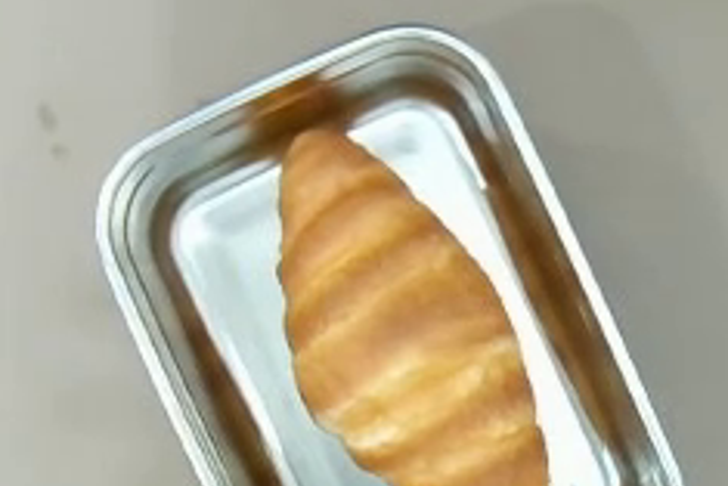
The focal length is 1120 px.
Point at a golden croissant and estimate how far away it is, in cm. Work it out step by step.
Pixel: (401, 338)
Edge pixels: (297, 368), (506, 314)
Span in pixels = √((506 − 297)² + (368 − 314)²) = 216 px
Actual span ≈ 6.6 cm
Depth = focal length × actual span ÷ span in pixels = 1120 × 6.6 ÷ 216 = 34.2 cm
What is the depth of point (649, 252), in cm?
37.8
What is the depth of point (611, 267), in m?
0.377
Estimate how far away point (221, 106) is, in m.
0.346
